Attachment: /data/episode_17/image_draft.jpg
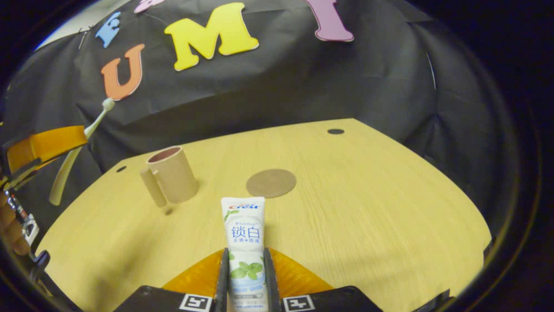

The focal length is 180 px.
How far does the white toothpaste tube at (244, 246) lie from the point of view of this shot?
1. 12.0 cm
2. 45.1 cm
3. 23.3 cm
1
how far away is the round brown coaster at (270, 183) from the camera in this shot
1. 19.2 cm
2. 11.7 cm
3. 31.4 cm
3
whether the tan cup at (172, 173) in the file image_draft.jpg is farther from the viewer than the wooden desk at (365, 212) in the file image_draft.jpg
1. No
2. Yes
2
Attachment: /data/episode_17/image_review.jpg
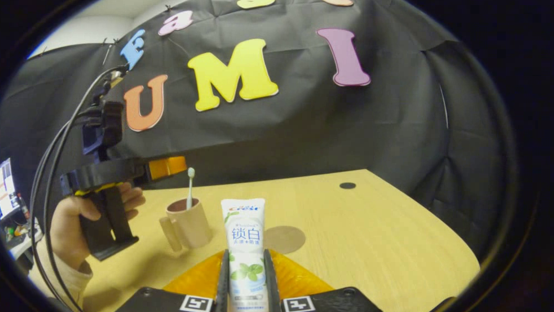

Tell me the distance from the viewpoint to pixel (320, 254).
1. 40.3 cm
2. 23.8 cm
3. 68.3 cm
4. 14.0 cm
2
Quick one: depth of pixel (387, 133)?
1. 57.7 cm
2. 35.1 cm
1
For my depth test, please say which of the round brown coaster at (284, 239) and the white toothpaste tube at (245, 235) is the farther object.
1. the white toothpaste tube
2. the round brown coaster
2
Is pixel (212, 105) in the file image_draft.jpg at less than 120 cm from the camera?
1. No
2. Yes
2
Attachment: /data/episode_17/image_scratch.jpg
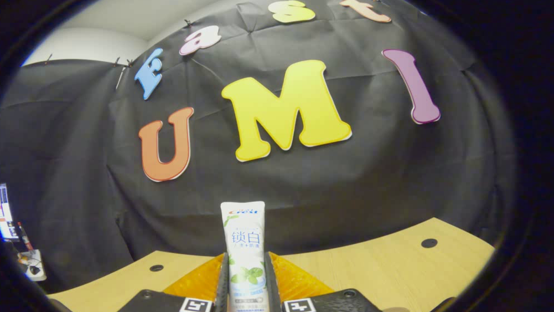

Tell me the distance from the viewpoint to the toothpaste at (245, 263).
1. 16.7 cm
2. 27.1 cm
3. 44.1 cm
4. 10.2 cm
4
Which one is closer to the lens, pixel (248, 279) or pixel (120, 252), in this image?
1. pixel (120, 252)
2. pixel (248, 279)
2
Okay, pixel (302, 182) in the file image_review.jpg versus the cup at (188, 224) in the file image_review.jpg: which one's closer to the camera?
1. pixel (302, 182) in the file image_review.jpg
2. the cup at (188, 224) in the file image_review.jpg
2
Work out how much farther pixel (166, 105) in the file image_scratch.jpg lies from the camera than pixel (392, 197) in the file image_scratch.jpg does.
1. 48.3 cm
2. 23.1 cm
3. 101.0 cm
2
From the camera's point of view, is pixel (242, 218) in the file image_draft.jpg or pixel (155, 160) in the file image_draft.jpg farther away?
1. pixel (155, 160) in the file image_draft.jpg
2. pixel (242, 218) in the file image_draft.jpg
1
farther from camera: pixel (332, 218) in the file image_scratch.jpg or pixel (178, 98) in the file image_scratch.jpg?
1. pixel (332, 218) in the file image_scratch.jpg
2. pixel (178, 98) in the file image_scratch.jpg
2
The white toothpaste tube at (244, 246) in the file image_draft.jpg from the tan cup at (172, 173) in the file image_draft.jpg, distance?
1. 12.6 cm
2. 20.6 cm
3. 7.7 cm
2
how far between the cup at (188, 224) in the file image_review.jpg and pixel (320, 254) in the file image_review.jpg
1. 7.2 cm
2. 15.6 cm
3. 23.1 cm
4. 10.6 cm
3
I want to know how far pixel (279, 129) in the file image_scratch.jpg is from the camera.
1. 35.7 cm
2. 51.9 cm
2
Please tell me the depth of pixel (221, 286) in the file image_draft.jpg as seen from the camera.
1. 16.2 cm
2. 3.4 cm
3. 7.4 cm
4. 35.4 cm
3
